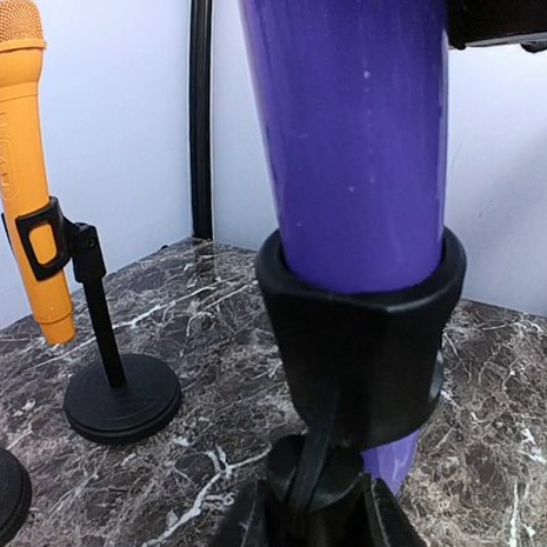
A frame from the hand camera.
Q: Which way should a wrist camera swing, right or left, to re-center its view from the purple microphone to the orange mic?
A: left
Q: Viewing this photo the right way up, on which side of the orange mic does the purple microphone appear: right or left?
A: right
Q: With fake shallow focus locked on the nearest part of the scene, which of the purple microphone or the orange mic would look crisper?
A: the purple microphone
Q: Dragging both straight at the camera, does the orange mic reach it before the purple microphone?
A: no
